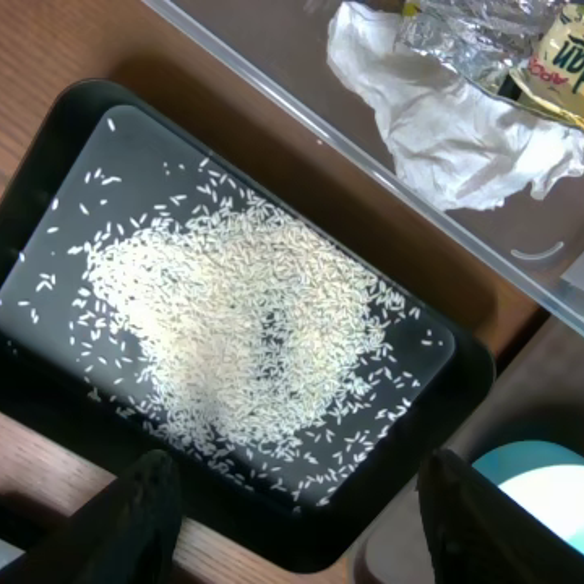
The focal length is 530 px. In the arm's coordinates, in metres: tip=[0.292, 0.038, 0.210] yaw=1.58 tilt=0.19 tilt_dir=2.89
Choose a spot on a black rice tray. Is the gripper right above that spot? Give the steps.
Black rice tray: pixel (119, 177)
Spot straight below the gripper: (274, 248)
Gap right in the image ≈ -0.087 m
Gap up in the image ≈ 0.040 m
Image right, in the arm's axes = (cos(yaw), sin(yaw)) = (cos(1.58), sin(1.58)) = (-0.009, 1.000)
Image up, in the arm's axes = (-sin(yaw), cos(yaw)) = (-1.000, -0.009)
Move = gap right · image right + gap up · image up = -0.087 · (-0.009, 1.000) + 0.040 · (-1.000, -0.009) = (-0.039, -0.087) m
Target = tip + move = (0.292, 0.038) + (-0.039, -0.087) = (0.253, -0.049) m
Length of the move = √((-0.039)² + (-0.087)²) = 0.095 m
Lined up (within 0.02 m)? 0.095 ≥ 0.02, so no
